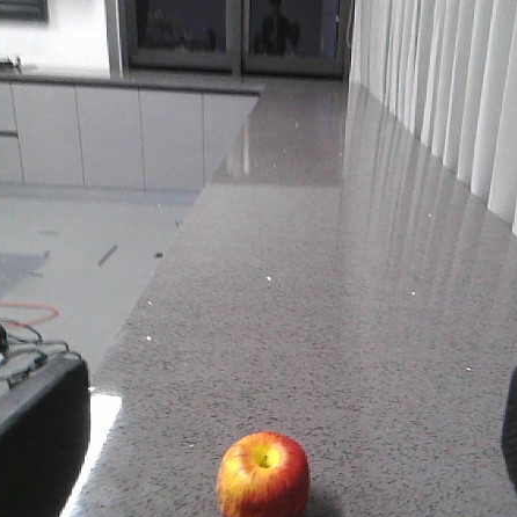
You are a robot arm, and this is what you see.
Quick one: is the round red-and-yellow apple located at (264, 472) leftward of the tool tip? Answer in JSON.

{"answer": true}

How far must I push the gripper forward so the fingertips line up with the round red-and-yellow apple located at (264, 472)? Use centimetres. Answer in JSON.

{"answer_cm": 23.9}

